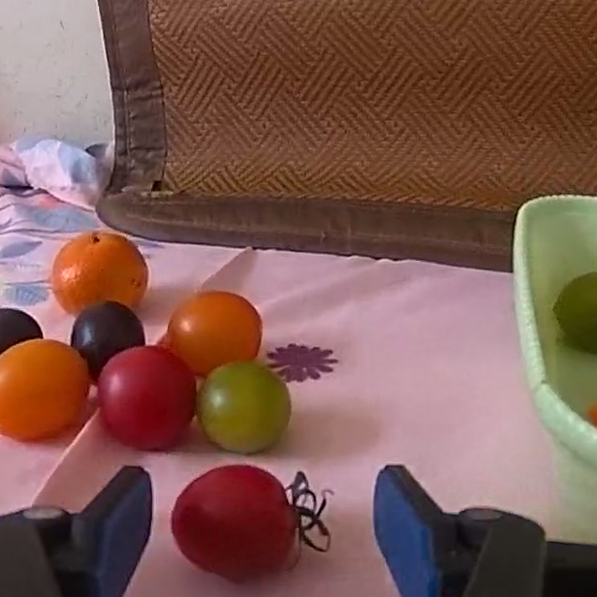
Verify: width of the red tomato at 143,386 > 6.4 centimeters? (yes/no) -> no
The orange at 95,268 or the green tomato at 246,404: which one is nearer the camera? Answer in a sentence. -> From the camera's viewpoint, the closer of the orange at 95,268 and the green tomato at 246,404 is the green tomato.
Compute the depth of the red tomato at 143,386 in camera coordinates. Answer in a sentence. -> Relative to the camera, the red tomato at 143,386 sits at a depth of 20.6 centimeters.
